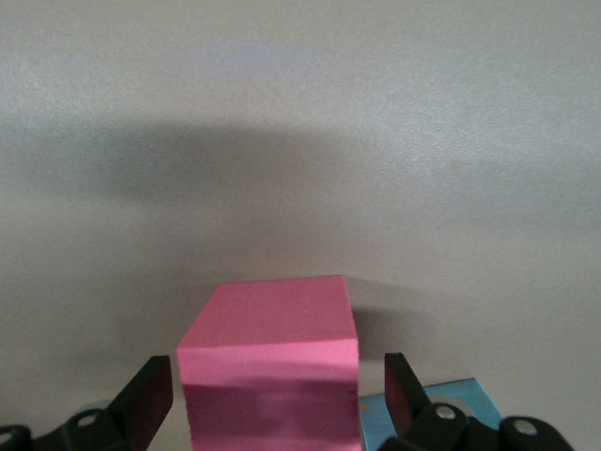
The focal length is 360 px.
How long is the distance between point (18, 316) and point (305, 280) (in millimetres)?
144

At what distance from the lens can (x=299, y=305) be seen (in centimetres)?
14.4

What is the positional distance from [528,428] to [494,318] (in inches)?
3.41

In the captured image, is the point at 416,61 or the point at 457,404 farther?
the point at 457,404

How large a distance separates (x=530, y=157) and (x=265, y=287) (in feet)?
0.424

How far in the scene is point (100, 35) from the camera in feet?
0.488

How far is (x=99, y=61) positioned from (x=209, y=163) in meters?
0.062

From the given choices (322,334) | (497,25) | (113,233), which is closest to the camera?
(322,334)

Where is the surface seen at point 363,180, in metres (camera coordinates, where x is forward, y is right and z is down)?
(0.160, 0.027, -0.020)

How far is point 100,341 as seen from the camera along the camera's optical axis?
0.591ft

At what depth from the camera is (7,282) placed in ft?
0.572

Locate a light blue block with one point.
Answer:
[451, 398]

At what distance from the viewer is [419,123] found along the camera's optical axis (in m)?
0.154

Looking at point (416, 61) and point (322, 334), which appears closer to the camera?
point (322, 334)

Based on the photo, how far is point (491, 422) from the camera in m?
0.159

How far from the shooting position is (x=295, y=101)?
153 mm

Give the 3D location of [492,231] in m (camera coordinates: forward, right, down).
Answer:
(0.164, 0.086, 0.002)

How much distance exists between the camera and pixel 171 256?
170mm

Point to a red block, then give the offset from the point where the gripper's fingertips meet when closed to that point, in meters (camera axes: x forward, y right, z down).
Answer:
(268,348), offset (-0.046, 0.000, -0.020)
